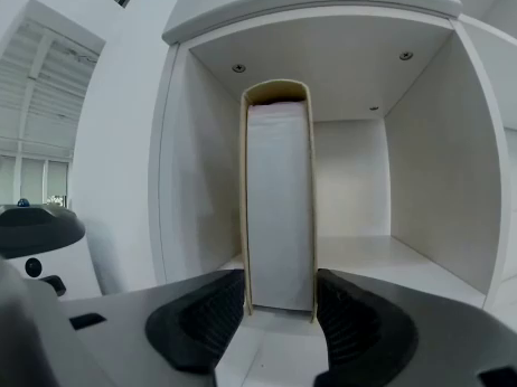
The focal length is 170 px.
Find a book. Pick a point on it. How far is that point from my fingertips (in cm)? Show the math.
Where the fingertips would meet: at (273, 267), depth ~ 10.7 cm
Book: at (279, 205), depth ~ 10.0 cm
Forward = object depth - fingertip depth = 10.0 - 10.7 = -0.7 cm
Right of the fingertips ~ 0.4 cm
Down from the fingertips ~ -4.3 cm
Distance = sqrt(forward**2 + right**2 + down**2) = sqrt((-0.7)**2 + 0.4**2 + (-4.3)**2) = 4.4 cm
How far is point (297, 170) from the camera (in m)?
0.100
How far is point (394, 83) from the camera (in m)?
0.179
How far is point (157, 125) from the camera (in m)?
0.126
